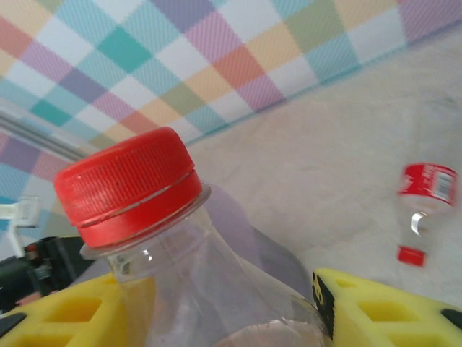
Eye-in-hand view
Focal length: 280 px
> Tell me the width of the red cap in the real world. [cm]
Approximately 2.2 cm
> Depth reading at the red-labelled bottle in cm?
Approximately 35.6 cm
> how long is the thing, the red cap
[cm]
Approximately 3.4 cm
